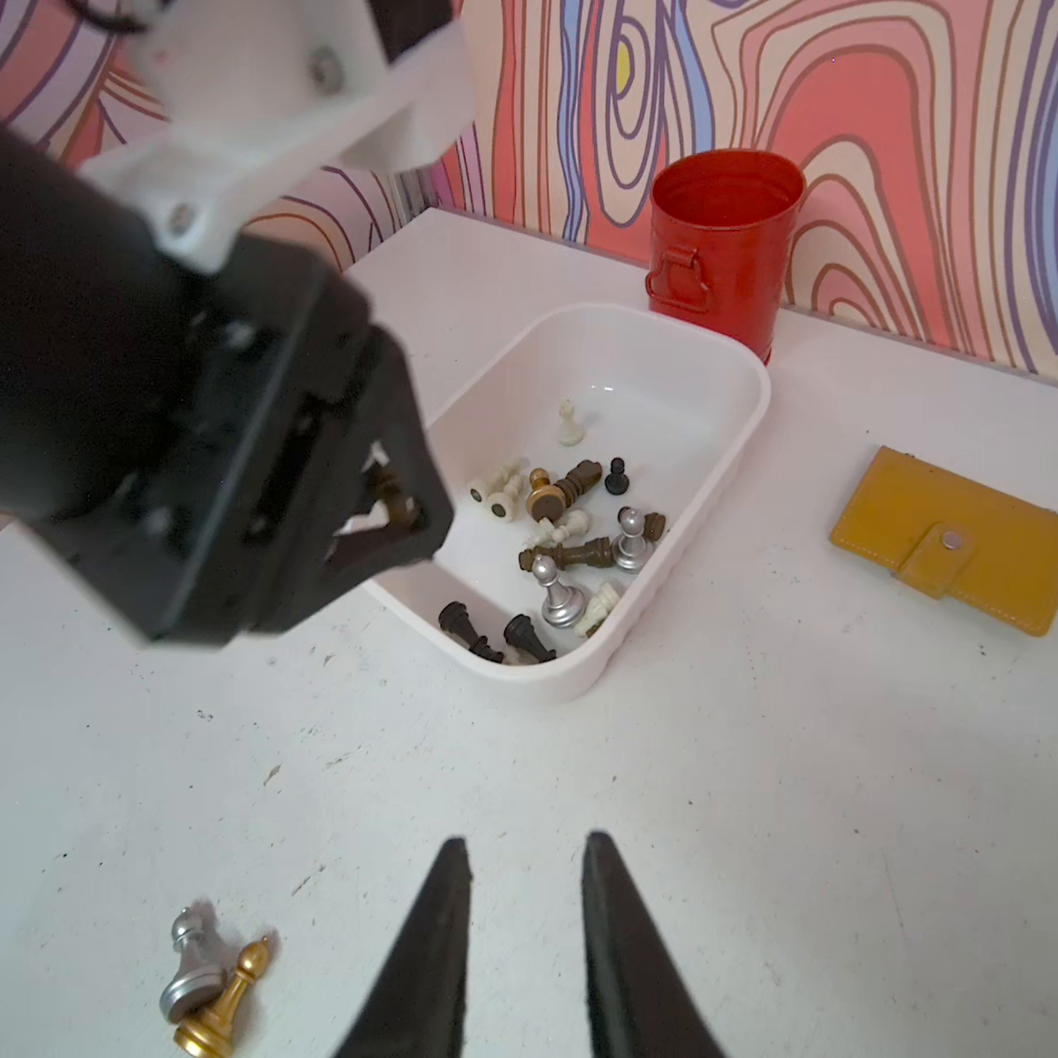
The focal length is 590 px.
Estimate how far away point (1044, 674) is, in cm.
29.3
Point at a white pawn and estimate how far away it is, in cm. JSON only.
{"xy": [568, 409], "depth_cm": 41.6}
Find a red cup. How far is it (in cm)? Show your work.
Position in the image: (726, 196)
Opposite edges: (700, 325), (736, 149)
Size in the image = sqrt((736 - 700)^2 + (325 - 149)^2) = 180 px
Actual size: about 11.7 cm
Depth = focal length * actual size / size in the image = 590 * 11.7 / 180 = 38.4 cm
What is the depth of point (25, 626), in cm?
39.7
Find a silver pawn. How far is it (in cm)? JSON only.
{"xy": [562, 611], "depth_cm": 33.6}
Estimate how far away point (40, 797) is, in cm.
32.5
